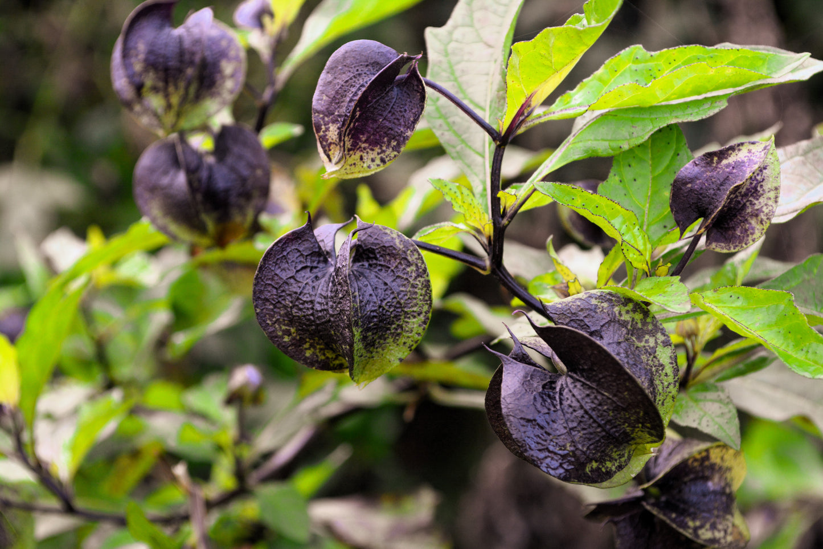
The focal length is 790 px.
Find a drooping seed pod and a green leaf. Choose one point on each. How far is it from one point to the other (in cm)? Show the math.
Drooping seed pod: pixel (366, 107), depth ≈ 15.2 cm
Green leaf: pixel (64, 310), depth ≈ 25.0 cm
Difference in the image plane ≈ 10.9 cm
Depth difference = 25.0 - 15.2 = 9.8 cm
Distance = √(difference in the image plane² + depth difference²) = √(10.9² + 9.8²) = 14.7 cm
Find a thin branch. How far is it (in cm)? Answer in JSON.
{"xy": [464, 109], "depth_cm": 15.9}
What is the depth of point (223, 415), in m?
0.328
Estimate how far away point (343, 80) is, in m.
0.153
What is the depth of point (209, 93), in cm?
21.9
